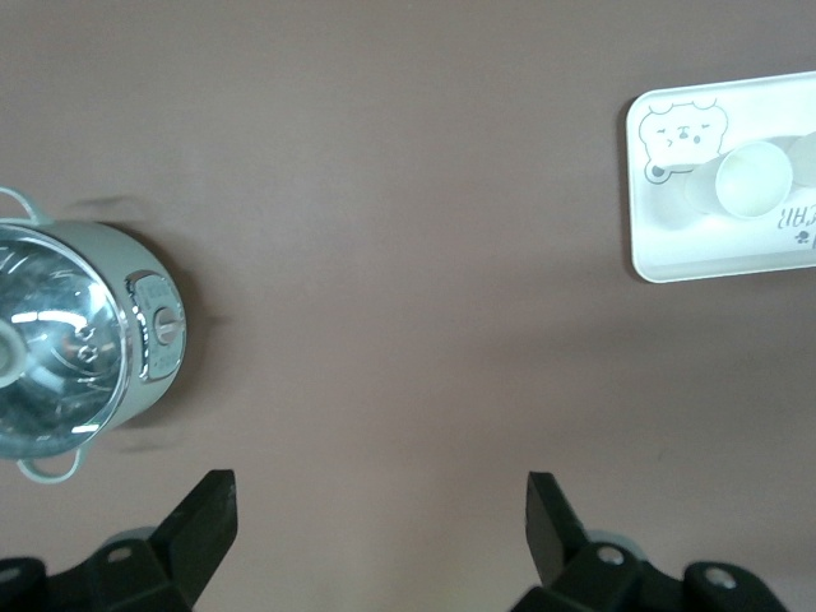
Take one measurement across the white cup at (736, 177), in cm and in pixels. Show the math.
True span: about 7.3 cm
Opposite edges: (725, 154), (756, 217)
Apparent span = sqrt((756 - 725)^2 + (217 - 154)^2) = 70 px
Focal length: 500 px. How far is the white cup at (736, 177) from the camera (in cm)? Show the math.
Distance from the camera = focal length * true span / apparent span = 500 * 7.3 / 70 = 52.1 cm
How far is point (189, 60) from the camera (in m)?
0.57
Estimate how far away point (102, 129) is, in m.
0.59
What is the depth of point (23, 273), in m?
0.53
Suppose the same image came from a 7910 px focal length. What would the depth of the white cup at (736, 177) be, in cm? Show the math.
Distance from the camera = focal length * true span / apparent span = 7910 * 7.3 / 70 = 824.9 cm
